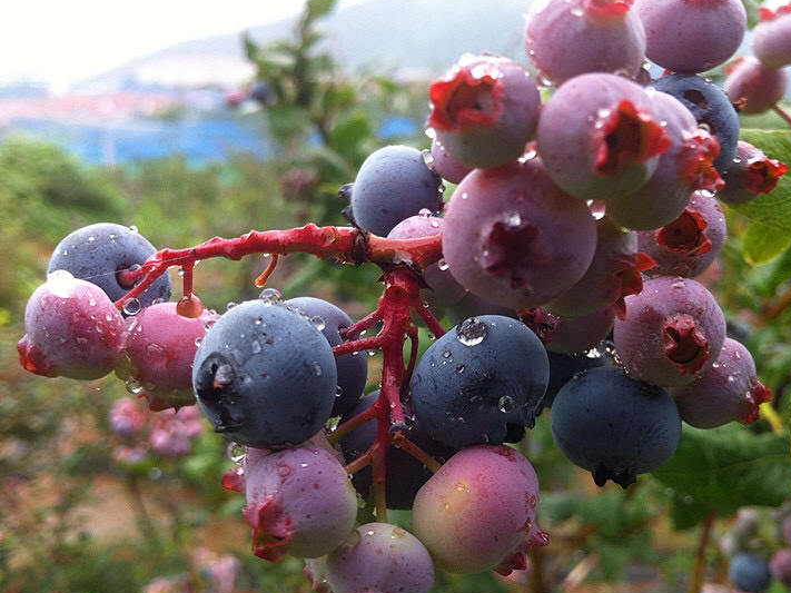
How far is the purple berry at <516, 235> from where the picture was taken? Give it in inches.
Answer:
Estimated at 4.0 in.
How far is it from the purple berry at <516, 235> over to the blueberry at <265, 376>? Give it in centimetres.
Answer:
~3.2 cm
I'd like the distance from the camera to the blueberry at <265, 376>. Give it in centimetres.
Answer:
That's 10.9 cm.
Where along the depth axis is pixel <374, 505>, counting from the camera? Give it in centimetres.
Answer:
Depth: 12.0 cm.
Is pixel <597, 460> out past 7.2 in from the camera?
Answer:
No
